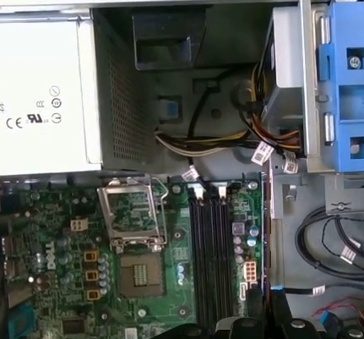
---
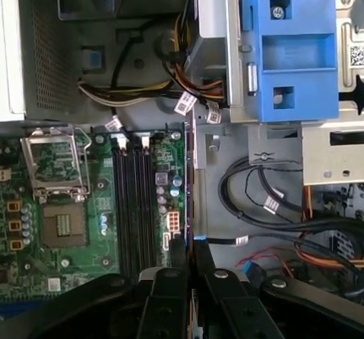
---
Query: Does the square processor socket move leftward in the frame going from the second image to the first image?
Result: no
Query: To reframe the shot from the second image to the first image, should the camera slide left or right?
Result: left
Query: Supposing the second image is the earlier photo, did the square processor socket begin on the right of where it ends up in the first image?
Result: no
